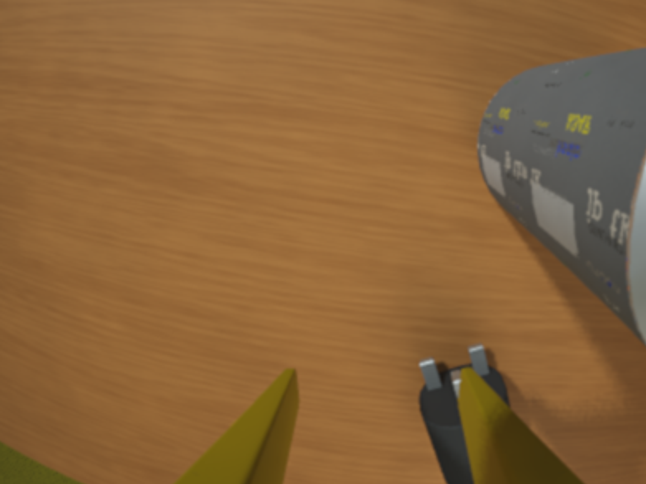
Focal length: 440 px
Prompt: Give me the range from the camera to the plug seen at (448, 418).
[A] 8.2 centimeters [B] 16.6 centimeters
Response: B

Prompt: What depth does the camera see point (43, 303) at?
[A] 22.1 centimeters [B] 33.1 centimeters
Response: A

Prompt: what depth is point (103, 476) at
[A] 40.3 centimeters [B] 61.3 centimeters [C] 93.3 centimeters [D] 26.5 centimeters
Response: D

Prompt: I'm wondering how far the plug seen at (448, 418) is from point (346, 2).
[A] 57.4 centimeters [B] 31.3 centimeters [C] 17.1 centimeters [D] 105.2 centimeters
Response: C

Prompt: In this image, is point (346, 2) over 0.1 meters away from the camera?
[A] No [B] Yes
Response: B

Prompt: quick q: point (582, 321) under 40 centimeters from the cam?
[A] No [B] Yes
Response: B

